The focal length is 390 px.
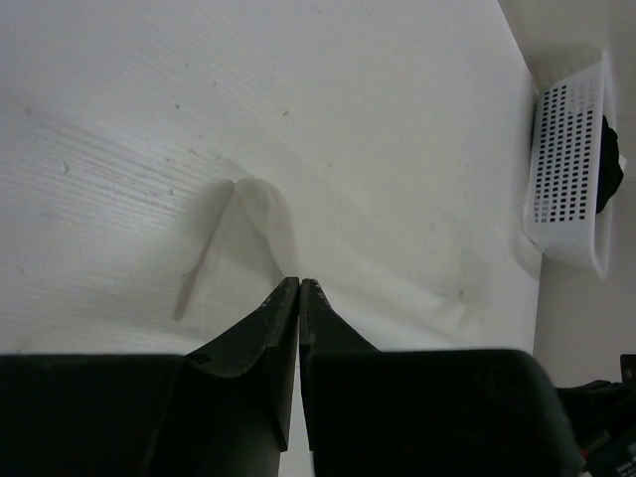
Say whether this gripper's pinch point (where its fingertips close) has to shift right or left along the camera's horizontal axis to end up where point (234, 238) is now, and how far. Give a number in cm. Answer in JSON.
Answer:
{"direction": "left", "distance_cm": 4.1}

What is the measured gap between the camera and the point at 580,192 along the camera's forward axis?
59.1 centimetres

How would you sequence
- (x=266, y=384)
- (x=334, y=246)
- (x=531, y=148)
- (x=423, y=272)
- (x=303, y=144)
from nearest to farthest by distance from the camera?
(x=266, y=384) → (x=303, y=144) → (x=334, y=246) → (x=423, y=272) → (x=531, y=148)

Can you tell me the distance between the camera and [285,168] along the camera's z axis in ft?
0.853

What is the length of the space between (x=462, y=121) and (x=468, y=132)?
0.021 metres

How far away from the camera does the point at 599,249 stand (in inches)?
29.23

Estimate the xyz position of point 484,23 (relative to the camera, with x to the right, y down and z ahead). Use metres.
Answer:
(0.233, -0.296, 0.513)

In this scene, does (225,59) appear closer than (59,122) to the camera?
No

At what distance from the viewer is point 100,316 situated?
179mm

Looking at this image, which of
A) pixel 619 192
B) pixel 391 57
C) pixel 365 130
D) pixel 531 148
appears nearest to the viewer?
pixel 365 130

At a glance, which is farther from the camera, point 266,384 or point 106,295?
point 106,295

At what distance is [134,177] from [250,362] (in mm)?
150

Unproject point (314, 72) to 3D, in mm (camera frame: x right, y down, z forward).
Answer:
(3, -124, 278)

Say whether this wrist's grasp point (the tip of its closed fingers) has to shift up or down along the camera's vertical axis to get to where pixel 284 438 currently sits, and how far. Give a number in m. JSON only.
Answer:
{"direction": "down", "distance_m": 0.038}

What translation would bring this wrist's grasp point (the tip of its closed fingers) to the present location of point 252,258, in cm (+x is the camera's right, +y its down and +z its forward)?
(-3.1, -0.7, 9.2)

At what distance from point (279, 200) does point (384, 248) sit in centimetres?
13.1

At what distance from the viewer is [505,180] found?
0.587 meters

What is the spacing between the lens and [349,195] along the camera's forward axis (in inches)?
12.22

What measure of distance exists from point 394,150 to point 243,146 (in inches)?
6.77

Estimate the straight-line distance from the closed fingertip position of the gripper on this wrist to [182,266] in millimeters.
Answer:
87

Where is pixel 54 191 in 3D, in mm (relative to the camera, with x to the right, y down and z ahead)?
(-110, -23, 164)

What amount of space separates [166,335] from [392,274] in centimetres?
22.0

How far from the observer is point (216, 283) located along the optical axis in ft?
0.733

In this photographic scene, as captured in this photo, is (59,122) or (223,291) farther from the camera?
(223,291)

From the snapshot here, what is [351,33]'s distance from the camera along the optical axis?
1.008 feet

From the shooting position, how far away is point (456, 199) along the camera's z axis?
0.460 metres

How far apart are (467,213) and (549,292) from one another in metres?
0.433
